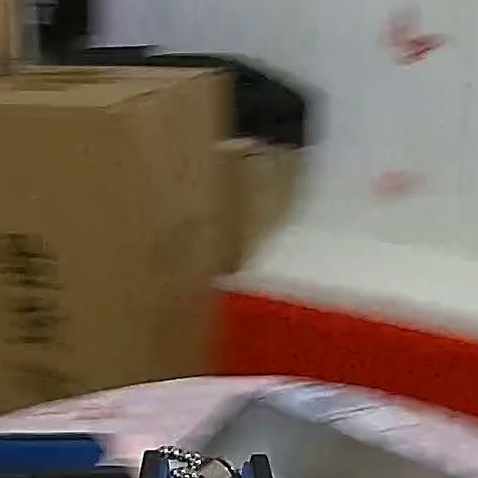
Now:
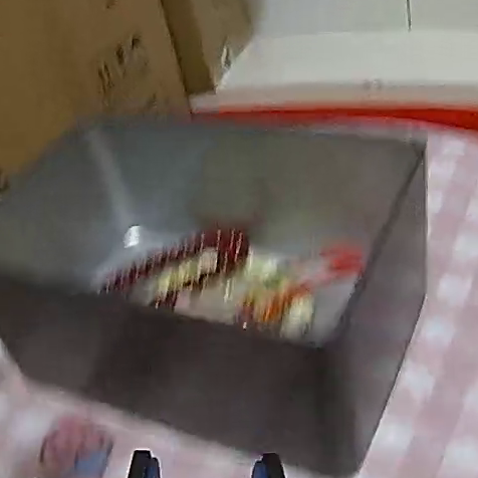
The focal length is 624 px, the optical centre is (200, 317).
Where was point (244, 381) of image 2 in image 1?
out of view
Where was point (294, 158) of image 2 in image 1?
[386, 461]
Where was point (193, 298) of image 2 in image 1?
out of view
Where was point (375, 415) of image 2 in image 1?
out of view
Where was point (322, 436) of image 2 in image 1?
out of view
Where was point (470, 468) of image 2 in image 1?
out of view
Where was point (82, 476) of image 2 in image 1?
out of view
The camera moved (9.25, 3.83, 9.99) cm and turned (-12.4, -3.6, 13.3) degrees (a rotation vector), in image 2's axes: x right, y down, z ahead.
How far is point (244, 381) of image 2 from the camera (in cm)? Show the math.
Match in image 1: out of view, so can't triangulate
Estimated depth ≈ 16.3 cm
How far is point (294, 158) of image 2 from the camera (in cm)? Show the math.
Match in image 1: (386, 461)
Lens distortion: too large to triangulate
Estimated depth ≈ 21.6 cm
